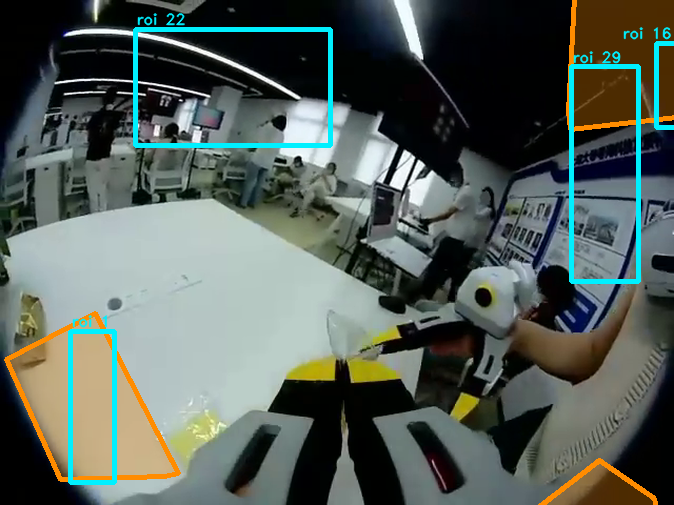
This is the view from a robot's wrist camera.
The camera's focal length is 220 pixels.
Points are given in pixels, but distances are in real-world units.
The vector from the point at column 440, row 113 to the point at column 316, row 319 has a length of 92 cm.
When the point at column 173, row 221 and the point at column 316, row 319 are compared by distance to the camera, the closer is the point at column 316, row 319.
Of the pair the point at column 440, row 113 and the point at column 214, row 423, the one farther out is the point at column 440, row 113.
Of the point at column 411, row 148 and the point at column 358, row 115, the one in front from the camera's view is the point at column 411, row 148.
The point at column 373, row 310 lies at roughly 66 cm from the camera.
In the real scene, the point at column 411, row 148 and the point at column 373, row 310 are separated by 60 cm, point to point.
